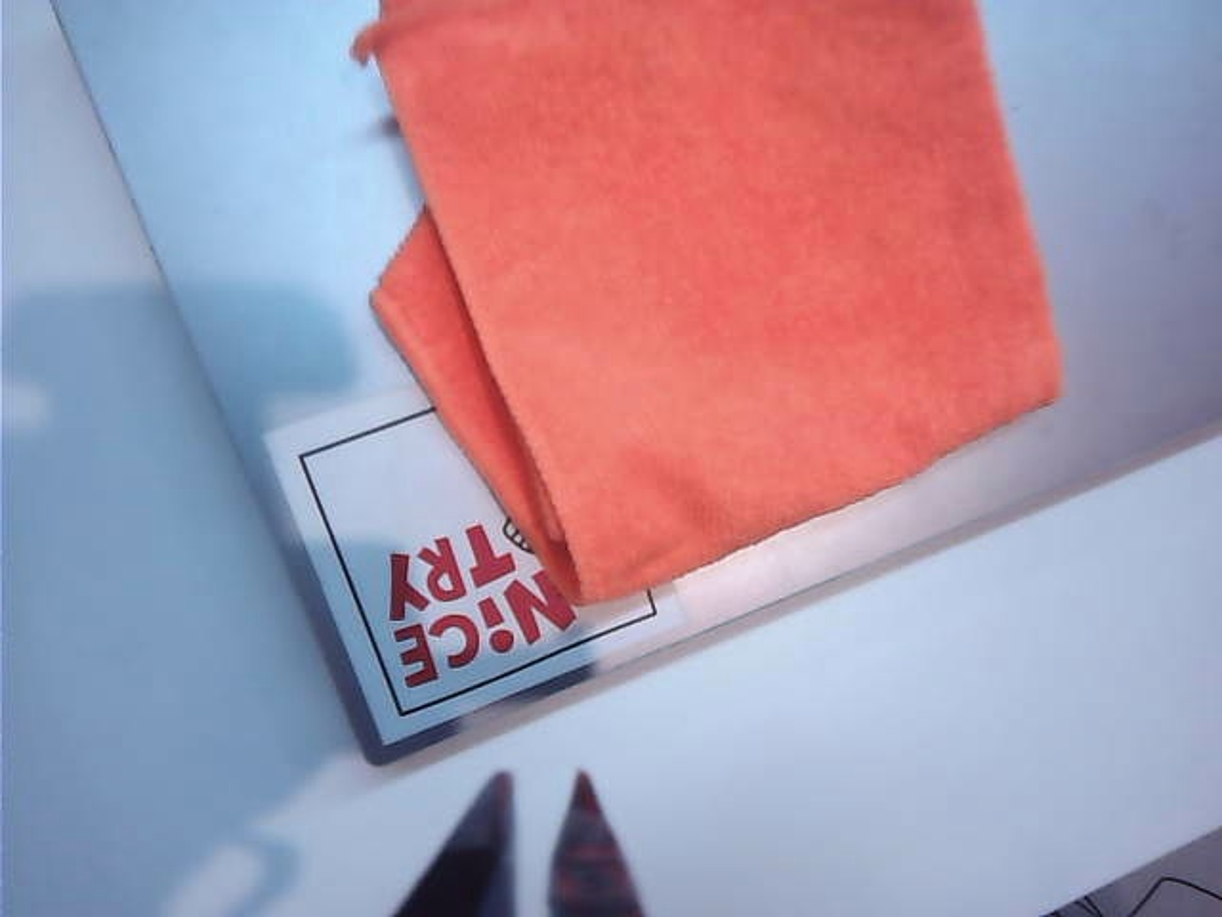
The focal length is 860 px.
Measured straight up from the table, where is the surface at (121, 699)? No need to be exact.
0 cm
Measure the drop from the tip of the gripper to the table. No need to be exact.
17 cm
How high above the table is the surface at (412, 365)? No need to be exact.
3 cm
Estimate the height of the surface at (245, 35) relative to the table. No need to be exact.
2 cm
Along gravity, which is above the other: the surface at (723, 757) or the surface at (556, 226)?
The surface at (556, 226)
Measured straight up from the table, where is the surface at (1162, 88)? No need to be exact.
2 cm
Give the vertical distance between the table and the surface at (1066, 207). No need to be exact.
2 cm
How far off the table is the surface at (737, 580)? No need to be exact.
2 cm
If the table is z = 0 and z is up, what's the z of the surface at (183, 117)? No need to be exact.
2 cm
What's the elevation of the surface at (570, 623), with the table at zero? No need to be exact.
2 cm
